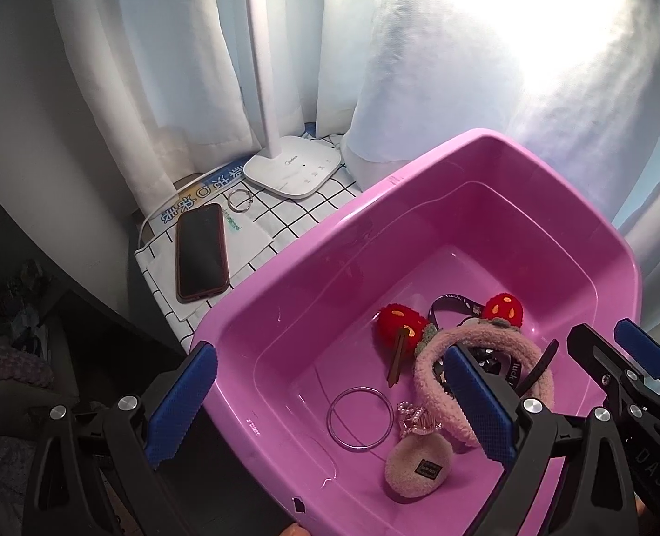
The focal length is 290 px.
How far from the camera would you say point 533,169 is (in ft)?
0.770

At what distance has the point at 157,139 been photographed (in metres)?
0.396

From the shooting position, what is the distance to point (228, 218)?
1.397 feet

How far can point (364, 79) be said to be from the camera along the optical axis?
11.55 inches

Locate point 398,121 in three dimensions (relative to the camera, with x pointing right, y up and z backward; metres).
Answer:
(0.087, 0.186, -0.322)

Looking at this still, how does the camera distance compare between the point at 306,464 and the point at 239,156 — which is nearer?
the point at 306,464

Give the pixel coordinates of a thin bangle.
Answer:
[358,418]

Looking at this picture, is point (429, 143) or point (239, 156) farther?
point (239, 156)

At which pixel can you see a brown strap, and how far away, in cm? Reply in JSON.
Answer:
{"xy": [399, 358], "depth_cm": 28.1}

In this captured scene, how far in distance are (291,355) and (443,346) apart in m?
0.165

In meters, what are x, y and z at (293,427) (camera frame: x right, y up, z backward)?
(-0.029, -0.127, -0.201)

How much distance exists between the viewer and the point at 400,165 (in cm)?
38.4

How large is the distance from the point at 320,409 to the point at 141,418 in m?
0.257

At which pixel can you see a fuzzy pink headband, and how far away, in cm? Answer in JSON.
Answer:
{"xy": [429, 363], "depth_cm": 26.2}

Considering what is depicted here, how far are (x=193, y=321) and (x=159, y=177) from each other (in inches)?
9.52

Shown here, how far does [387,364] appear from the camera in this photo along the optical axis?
1.025ft

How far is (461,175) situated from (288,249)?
21.1 centimetres

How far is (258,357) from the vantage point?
0.200 metres

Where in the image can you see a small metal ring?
(239, 199)

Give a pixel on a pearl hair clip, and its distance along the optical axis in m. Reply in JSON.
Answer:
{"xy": [412, 418], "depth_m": 0.216}

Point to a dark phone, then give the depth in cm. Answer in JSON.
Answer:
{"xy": [203, 251], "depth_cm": 38.9}

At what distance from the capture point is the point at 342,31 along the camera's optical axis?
0.320 metres

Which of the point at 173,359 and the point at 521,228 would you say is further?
the point at 173,359
